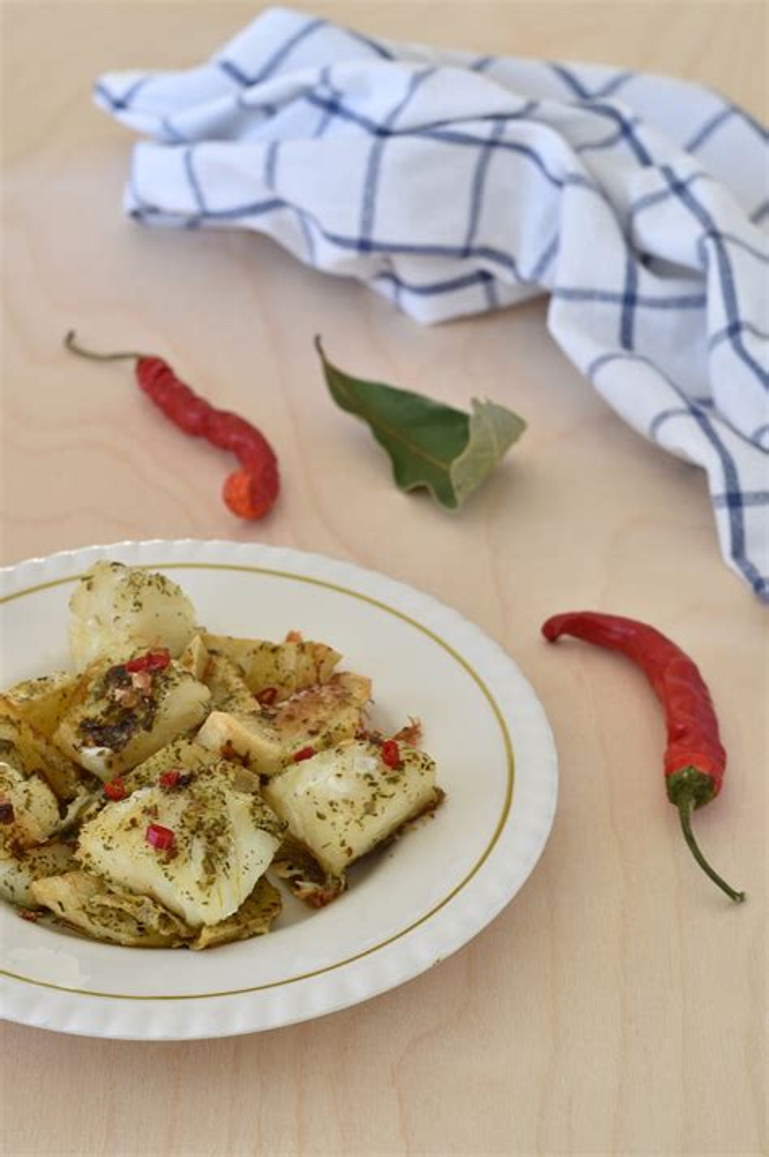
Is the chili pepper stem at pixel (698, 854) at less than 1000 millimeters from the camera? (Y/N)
Y
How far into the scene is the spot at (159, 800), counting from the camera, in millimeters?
652 millimeters
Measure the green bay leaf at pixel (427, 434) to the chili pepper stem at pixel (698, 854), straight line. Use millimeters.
243 millimeters
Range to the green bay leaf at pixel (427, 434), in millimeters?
885 millimeters
